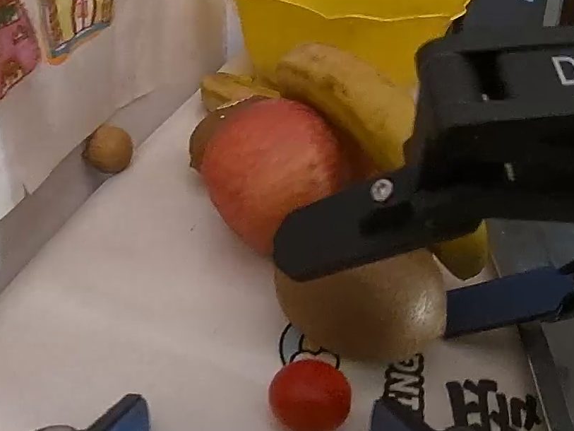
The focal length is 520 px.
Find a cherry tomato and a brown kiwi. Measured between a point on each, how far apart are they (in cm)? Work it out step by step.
Cherry tomato: at (308, 393), depth: about 15.8 cm
Brown kiwi: at (383, 310), depth: about 17.1 cm
Difference across the image: about 3.6 cm
Depth difference = 17.1 - 15.8 = 1.3 cm
Total distance = sqrt(difference across the image^2 + depth difference^2) = sqrt(3.6^2 + 1.3^2) = 3.8 cm
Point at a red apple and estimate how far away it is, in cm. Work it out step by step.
Pixel: (277, 157)
Opposite edges: (220, 214), (321, 119)
Apparent size = sqrt((321 - 220)^2 + (214 - 119)^2) = 139 px
Real size: about 5.7 cm
Depth = focal length * real size / apparent size = 520 * 5.7 / 139 = 21.3 cm
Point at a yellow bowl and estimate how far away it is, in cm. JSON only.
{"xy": [292, 13], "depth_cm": 33.5}
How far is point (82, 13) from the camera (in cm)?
23.6
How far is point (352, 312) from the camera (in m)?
0.173
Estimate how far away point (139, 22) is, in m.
0.309
